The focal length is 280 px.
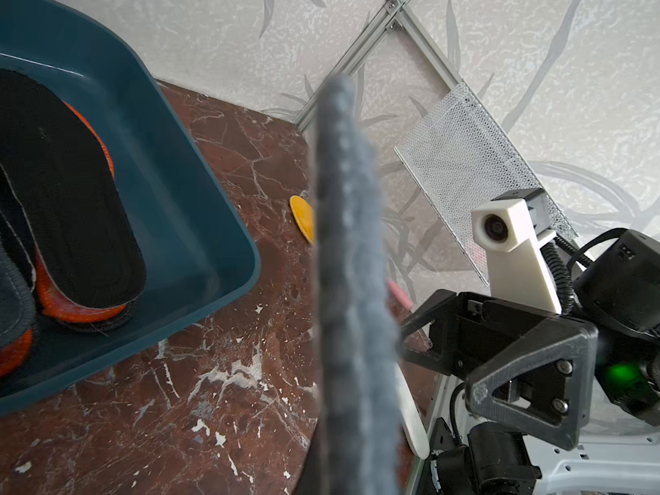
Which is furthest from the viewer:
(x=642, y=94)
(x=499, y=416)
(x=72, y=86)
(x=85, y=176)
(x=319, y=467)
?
(x=642, y=94)

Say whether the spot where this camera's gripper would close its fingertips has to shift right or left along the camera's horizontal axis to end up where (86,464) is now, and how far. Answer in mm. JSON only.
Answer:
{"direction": "left", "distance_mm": 180}

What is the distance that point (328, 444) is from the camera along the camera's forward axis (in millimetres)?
70

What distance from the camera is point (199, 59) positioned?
20.61 inches

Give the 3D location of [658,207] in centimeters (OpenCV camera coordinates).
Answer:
(62.2, -7.1, 47.0)

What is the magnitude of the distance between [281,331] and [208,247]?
0.139 metres

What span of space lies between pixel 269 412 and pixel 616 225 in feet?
2.289

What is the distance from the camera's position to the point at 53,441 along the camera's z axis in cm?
20.9

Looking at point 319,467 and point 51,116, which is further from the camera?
point 51,116

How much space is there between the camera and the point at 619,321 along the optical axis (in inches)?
6.73

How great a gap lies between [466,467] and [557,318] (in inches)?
13.90

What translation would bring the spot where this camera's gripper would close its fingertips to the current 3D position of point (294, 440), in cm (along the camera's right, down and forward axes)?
(-4.7, 15.5, 22.5)

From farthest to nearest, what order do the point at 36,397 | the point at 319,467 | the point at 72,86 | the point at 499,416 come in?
the point at 72,86 → the point at 36,397 → the point at 499,416 → the point at 319,467

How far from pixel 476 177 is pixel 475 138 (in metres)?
0.077

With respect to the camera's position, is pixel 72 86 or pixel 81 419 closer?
pixel 81 419

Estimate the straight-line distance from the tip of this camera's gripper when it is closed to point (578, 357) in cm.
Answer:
13.6

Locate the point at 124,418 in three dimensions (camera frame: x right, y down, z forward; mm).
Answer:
(-163, 129, 238)

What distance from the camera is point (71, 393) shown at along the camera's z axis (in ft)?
0.743

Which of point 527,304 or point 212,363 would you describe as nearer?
point 527,304

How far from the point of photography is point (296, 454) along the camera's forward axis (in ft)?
1.031

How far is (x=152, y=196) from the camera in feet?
1.157

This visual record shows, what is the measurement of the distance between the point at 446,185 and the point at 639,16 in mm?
417

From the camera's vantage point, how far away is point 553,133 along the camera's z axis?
0.534m

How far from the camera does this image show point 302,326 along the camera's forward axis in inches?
16.34

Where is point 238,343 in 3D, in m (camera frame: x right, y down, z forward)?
(-0.105, 0.105, 0.336)

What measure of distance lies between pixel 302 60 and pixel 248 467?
2.338 feet

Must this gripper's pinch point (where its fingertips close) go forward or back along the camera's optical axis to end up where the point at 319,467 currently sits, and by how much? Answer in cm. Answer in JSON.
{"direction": "back", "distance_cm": 3.1}
